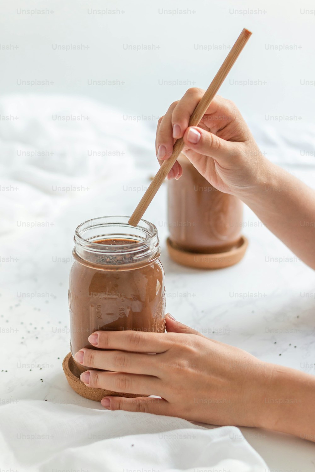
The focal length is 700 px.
Prompt: Next: overall length of the jar rim. I need it in cm. Use a full sentence.
Response: Physically, the jar rim is about 6.9 centimeters in length.

Prompt: Let me know the length of the wooden stick. I need it in cm. Use a full sentence.
Response: The longest side of the wooden stick is approximately 18.7 centimeters.

